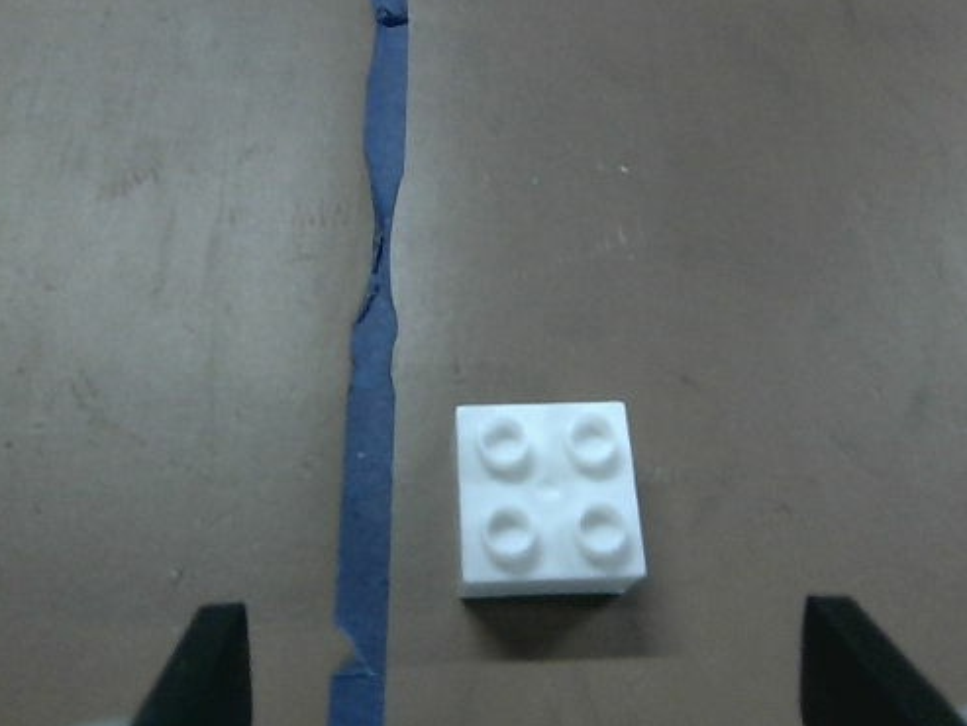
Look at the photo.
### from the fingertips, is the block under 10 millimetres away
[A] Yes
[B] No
[B]

